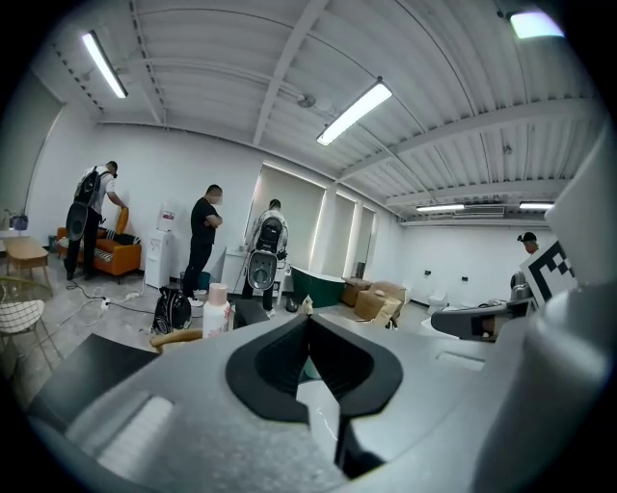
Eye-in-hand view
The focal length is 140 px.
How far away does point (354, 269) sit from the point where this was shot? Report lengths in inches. Somewhere near 162.7 in.
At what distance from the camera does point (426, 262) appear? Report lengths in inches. Estimated at 146.7 in.
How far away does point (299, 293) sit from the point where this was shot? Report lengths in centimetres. Close to 264.4 cm.
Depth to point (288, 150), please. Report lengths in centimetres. It's about 257.4 cm away.
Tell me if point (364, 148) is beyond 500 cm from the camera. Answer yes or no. no
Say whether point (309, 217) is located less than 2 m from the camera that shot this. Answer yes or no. no
